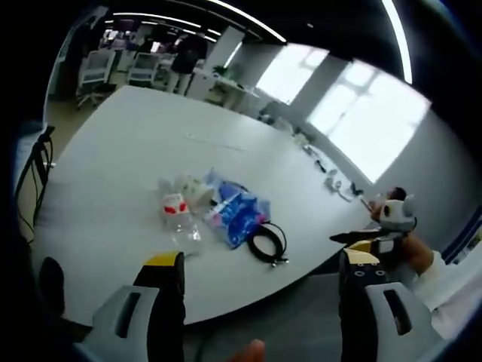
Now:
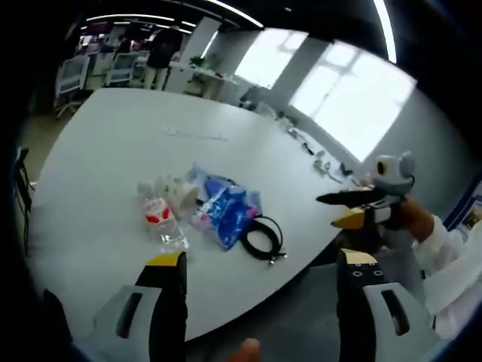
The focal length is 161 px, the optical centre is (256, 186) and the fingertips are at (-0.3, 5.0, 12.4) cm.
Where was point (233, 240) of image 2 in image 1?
[240, 240]
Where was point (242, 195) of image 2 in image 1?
[253, 202]
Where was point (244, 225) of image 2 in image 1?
[251, 228]
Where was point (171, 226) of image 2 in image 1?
[186, 219]
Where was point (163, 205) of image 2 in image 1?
[180, 200]
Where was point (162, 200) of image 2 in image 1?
[180, 196]
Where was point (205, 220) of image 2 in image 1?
[216, 219]
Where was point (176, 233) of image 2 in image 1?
[190, 226]
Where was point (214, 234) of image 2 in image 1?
[224, 232]
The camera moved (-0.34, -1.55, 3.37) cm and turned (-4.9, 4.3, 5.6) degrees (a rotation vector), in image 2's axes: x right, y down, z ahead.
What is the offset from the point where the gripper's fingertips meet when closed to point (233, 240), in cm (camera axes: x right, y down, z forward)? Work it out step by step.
Match in image 1: (240, 240)
Lens distortion: too large to triangulate
Estimated depth ≈ 33.0 cm
Right of the camera ≈ -5.1 cm
Down from the camera ≈ 11.6 cm
Offset = (right, down, depth) − fingertips = (-5.1, 11.6, 33.0) − (-0.3, 5.0, 12.4) = (-4.8, 6.6, 20.6) cm
Between the fingers? no
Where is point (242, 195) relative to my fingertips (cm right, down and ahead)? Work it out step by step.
Match in image 1: (253, 202)
Lens distortion: small
Without the rotation = (253, 202) rotated by (4.9, -4.3, -5.6) degrees = (242, 189)
Shift in y = 189 − 195 = -6 px, too small to triangulate
Estimated depth ≈ 38.5 cm
Right of the camera = (x − centre x) × depth / focal length = (242 − 256) × 38.5 / 161 = -3.3 cm
Down from the camera = (y − centre y) × depth / focal length = (195 − 186) × 38.5 / 161 = 2.2 cm
Offset = (right, down, depth) − fingertips = (-3.3, 2.2, 38.5) − (-0.3, 5.0, 12.4) = (-3.0, -2.8, 26.1) cm
Between the fingers? no
